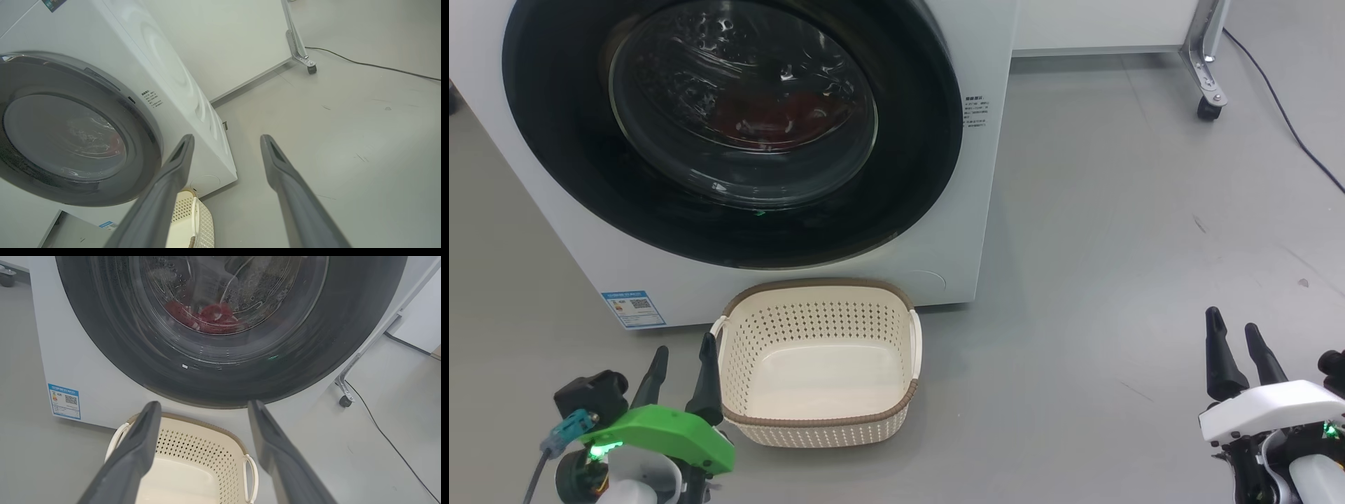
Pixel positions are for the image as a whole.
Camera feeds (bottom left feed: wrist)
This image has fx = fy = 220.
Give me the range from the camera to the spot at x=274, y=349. 39.1cm
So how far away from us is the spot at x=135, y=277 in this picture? 31.1cm
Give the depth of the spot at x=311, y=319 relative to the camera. 35.8cm
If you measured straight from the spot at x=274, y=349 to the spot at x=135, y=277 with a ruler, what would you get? 24.9cm
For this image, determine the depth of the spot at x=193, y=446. 49.5cm
